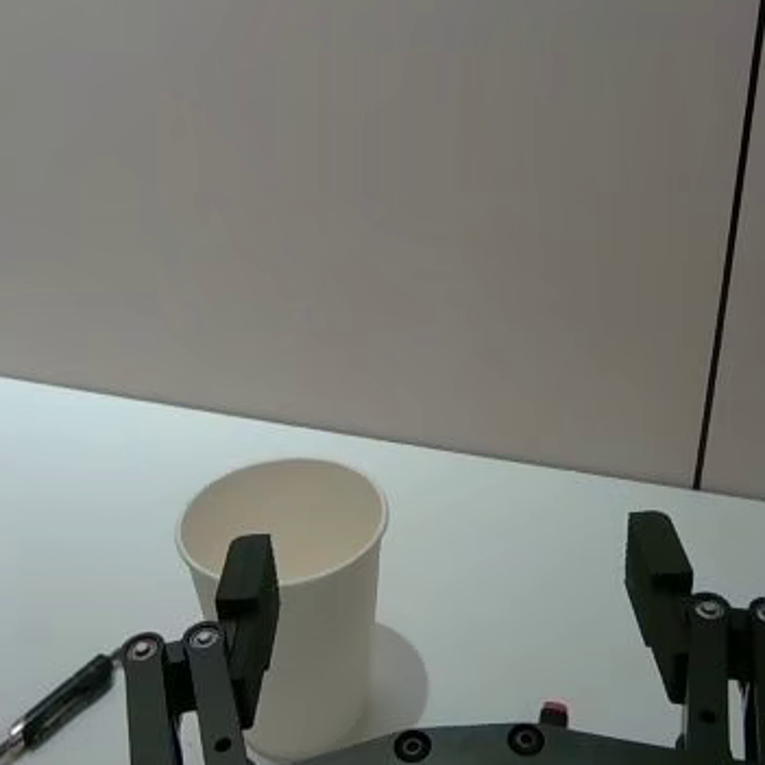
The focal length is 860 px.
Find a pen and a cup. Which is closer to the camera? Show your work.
Pen: pixel (33, 742), depth ≈ 39.4 cm
Cup: pixel (317, 583), depth ≈ 32.7 cm
Comparison: 32.7 < 39.4
Answer: cup
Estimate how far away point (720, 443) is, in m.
0.54
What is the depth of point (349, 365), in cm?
59.9
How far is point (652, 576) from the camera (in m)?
0.15
